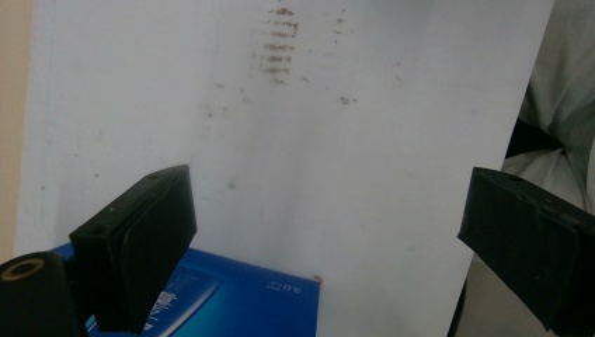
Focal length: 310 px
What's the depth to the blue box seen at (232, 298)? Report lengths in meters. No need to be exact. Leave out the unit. 0.27
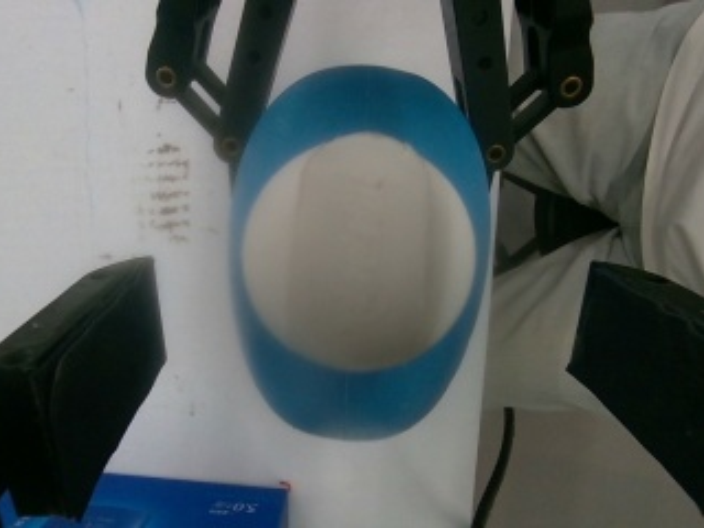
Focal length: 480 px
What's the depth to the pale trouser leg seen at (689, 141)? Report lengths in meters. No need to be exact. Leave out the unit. 0.43
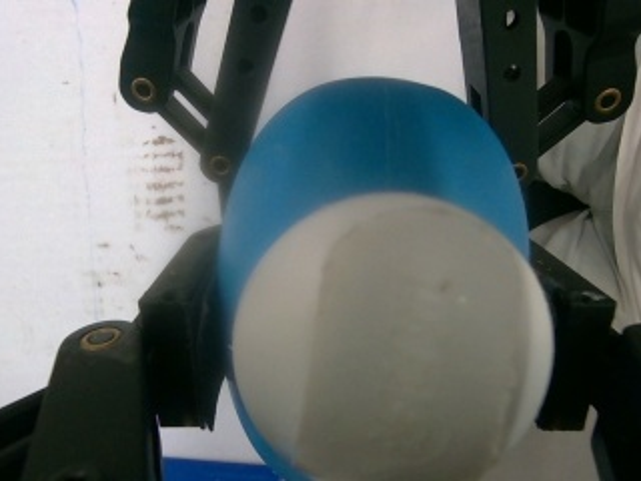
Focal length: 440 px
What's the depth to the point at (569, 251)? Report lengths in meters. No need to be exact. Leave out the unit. 0.48
